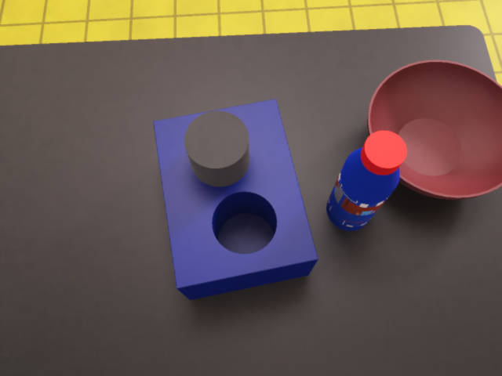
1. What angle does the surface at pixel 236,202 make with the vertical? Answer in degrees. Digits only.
0
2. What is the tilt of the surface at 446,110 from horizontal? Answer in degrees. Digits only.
35
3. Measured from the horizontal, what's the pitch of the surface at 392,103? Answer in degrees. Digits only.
44
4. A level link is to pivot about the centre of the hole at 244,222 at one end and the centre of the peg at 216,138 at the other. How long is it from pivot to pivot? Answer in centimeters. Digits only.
6.1
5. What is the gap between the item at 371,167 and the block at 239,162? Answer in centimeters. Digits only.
3.3
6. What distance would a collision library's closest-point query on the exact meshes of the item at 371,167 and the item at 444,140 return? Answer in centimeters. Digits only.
1.4
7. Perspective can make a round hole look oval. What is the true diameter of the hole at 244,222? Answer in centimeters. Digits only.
5.4
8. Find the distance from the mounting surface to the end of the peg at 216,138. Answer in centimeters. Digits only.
3.9
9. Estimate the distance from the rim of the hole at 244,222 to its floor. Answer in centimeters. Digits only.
6.1
